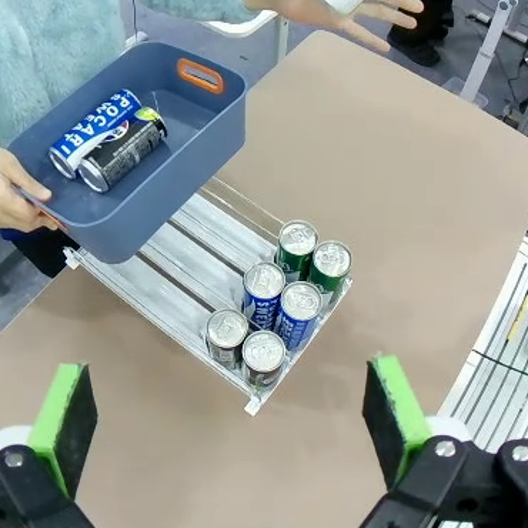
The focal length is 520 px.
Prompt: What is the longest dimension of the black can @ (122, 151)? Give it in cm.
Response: 12.8

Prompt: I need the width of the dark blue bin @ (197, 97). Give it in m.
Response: 0.290

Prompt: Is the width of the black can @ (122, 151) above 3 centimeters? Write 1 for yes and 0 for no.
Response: 1

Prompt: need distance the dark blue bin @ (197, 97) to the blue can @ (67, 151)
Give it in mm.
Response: 205

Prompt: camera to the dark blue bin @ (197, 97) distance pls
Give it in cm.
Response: 73.1

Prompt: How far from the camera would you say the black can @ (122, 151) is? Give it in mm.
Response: 636

